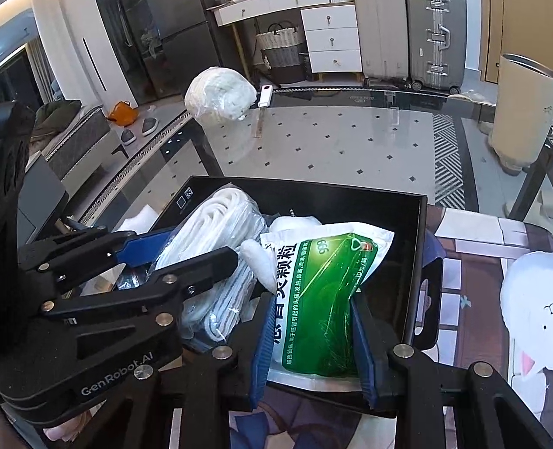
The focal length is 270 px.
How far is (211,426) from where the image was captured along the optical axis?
0.161 feet

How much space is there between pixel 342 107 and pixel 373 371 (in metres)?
0.403

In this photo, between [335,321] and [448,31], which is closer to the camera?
[335,321]

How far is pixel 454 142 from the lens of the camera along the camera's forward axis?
0.902ft

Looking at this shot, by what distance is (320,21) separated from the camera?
127.5 centimetres

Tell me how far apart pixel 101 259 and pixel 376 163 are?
0.895 ft

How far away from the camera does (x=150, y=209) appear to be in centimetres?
25.3

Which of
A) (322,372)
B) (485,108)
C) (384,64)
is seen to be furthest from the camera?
(384,64)

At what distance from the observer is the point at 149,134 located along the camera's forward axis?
6.031 feet

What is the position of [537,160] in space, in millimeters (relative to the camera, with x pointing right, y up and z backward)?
(330, 90, -213)

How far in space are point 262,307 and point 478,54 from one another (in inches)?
88.50

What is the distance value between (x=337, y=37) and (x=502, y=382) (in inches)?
69.75

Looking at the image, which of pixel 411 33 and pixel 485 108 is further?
pixel 411 33

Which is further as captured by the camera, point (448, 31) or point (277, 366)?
point (448, 31)

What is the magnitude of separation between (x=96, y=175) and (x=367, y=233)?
2042 millimetres

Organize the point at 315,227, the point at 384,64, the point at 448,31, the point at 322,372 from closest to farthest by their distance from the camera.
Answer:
the point at 322,372 → the point at 315,227 → the point at 448,31 → the point at 384,64

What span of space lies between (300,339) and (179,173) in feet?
1.136

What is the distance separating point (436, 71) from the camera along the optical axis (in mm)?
1166

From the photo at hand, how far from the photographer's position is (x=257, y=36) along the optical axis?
1.582m

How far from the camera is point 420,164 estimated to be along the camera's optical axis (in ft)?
0.857

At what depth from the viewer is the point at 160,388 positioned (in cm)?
6.4

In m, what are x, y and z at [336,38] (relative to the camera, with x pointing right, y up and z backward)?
(0.320, 1.154, -1.330)

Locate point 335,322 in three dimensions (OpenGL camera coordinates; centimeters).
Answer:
(2.4, -4.0, -10.4)
